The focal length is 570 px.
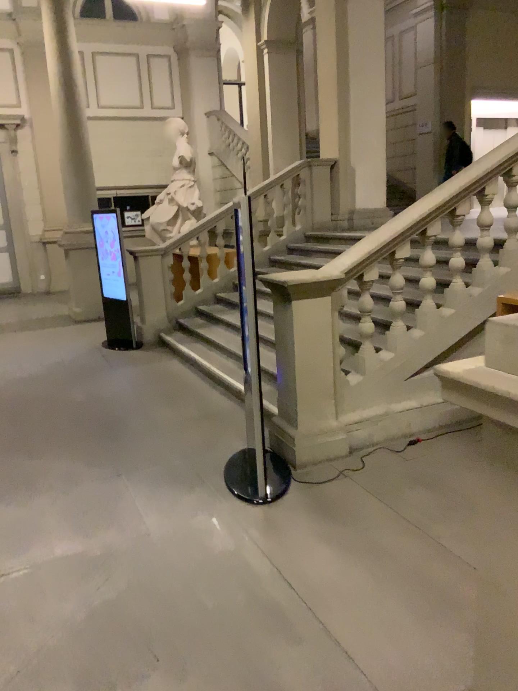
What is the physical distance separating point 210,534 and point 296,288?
63.9 inches

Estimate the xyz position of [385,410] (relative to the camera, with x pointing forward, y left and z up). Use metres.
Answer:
(4.24, -0.94, -0.53)

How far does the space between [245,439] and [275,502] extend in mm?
898

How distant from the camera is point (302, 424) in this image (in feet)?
12.8

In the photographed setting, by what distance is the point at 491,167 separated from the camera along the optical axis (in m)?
4.35

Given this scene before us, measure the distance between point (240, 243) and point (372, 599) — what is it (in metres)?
2.30

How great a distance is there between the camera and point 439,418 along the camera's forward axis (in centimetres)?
431

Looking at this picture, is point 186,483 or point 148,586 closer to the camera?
point 148,586

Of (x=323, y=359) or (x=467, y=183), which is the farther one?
(x=467, y=183)

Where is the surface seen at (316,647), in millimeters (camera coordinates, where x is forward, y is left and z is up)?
(2322, -234, -1252)

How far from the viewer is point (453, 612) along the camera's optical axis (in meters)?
2.46

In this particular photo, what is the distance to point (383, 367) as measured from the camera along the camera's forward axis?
167 inches

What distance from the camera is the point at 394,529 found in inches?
122

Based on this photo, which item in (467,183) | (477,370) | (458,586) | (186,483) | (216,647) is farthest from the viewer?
(467,183)

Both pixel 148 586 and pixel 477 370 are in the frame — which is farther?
pixel 148 586

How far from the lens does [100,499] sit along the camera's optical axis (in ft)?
11.8

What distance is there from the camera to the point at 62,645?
7.88 feet

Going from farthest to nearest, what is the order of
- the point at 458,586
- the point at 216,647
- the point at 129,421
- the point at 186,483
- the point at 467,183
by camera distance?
the point at 129,421, the point at 467,183, the point at 186,483, the point at 458,586, the point at 216,647

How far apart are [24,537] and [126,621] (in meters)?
1.02

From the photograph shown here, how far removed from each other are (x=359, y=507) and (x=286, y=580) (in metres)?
0.78

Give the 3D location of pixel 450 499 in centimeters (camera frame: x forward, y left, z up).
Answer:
(334, -112, -94)

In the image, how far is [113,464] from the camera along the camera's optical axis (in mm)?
4090

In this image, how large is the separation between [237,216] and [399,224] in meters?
1.19
